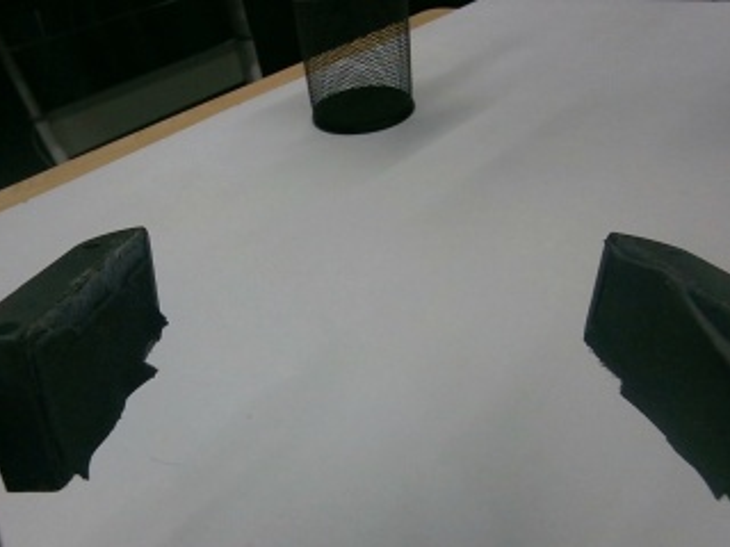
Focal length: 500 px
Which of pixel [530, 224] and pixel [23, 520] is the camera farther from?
pixel [530, 224]
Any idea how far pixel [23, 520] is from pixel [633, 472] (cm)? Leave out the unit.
20.4
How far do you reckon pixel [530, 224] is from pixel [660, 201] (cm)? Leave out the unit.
6.9
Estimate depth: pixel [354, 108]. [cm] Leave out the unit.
37.0
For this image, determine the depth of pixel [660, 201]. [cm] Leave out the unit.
26.7
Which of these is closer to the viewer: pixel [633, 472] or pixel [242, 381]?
pixel [633, 472]
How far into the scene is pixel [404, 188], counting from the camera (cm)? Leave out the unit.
30.9
